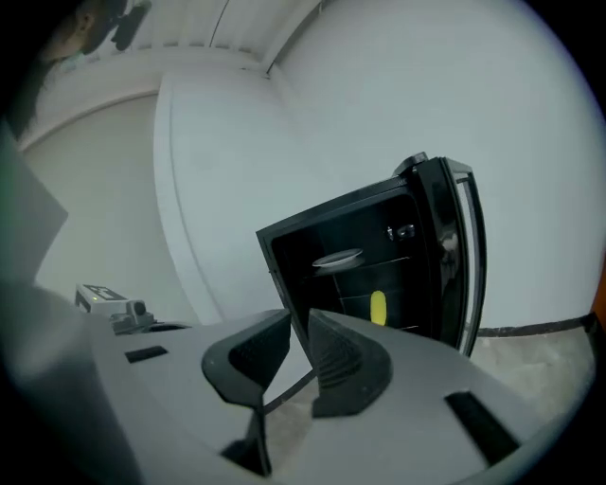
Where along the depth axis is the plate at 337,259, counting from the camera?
0.463 meters.

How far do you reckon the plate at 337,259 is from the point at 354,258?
0.056 meters.

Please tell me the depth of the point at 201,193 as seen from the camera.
0.617 meters.

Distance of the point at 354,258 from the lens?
0.448 meters.

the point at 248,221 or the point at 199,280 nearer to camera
The point at 199,280.

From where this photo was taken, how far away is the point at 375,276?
0.547 meters.

